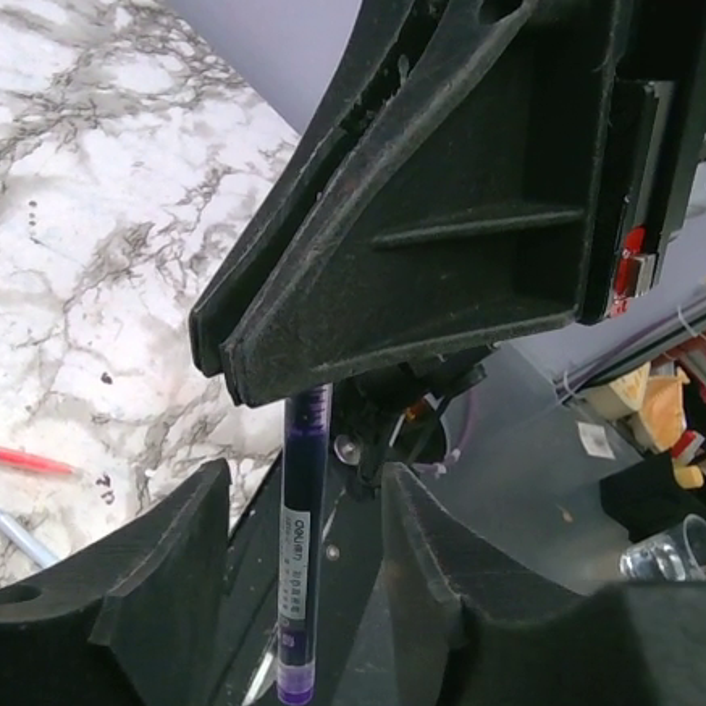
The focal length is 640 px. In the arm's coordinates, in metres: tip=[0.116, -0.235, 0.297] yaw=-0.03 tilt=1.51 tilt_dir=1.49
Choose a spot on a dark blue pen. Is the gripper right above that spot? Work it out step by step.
Dark blue pen: pixel (306, 443)
Going straight down, the gripper lands at: (12, 681)
Error right in the picture ≈ -0.010 m, after correcting for the viewing angle (in raw pixels, the point is right of the landing spot)
Error up in the picture ≈ -0.001 m
Picture right, in the arm's axes = (cos(yaw), sin(yaw)) = (cos(-0.03), sin(-0.03)) = (1.000, -0.030)
Picture up, in the arm's axes = (-sin(yaw), cos(yaw)) = (0.030, 1.000)
Move = error right · picture right + error up · picture up = -0.010 · (1.000, -0.030) + (-0.001) · (0.030, 1.000) = (-0.010, -0.001) m
Target = tip + move = (0.116, -0.235) + (-0.010, -0.001) = (0.106, -0.236) m
Distance to move = √((-0.010)² + (-0.001)²) = 0.010 m
Lined up (within 0.02 m)? 0.010 < 0.02, so yes
